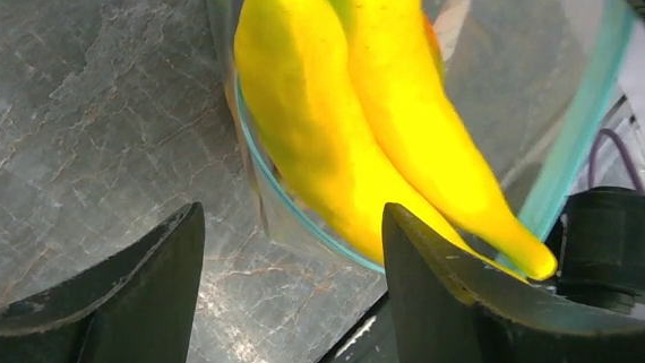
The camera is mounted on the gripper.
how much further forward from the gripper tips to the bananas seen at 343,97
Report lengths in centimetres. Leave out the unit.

2.2

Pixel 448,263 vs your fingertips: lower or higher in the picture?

lower

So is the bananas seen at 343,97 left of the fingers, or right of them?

right

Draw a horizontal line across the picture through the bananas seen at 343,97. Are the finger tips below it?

yes

